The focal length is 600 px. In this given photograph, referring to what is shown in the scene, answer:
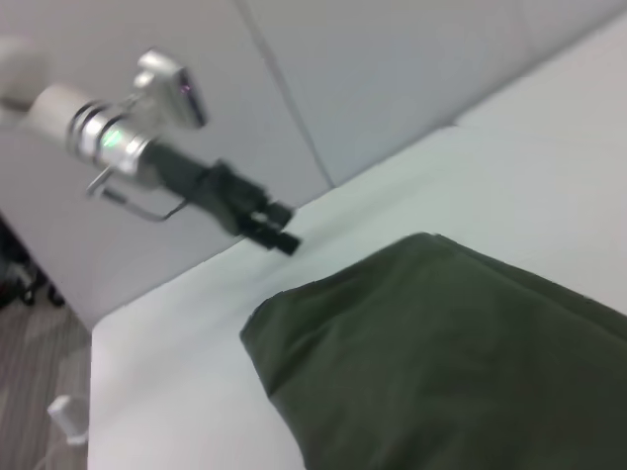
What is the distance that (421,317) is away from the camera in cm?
49.4

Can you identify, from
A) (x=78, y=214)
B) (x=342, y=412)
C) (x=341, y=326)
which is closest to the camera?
(x=342, y=412)

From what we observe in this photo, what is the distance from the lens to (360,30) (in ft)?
2.82

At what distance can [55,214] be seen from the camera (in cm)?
79.5

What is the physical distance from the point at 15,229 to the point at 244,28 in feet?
1.31

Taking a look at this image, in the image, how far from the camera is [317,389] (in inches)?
18.57

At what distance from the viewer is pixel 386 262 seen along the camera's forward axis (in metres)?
0.61

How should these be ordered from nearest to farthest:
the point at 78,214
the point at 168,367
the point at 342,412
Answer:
the point at 342,412 < the point at 168,367 < the point at 78,214

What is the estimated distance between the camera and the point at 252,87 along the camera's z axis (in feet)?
2.76

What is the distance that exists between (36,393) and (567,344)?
250.4 centimetres

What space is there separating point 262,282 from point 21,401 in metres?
2.16

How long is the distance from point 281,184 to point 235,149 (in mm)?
85

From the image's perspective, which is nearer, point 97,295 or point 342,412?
point 342,412

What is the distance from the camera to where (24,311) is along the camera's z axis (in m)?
3.50

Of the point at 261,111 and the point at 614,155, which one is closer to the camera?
the point at 614,155

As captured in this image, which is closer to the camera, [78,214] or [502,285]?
[502,285]

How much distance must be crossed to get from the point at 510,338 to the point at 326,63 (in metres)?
0.55

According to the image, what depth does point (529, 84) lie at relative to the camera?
907 mm

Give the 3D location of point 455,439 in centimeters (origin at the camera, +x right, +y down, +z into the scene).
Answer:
(8.7, 12.6, 36.9)

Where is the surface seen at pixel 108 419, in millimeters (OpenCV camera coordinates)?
(-201, 181, 596)

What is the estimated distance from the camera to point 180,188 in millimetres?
609

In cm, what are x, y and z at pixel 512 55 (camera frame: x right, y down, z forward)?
(31.2, -28.1, 94.4)

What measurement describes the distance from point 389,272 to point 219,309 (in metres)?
0.23
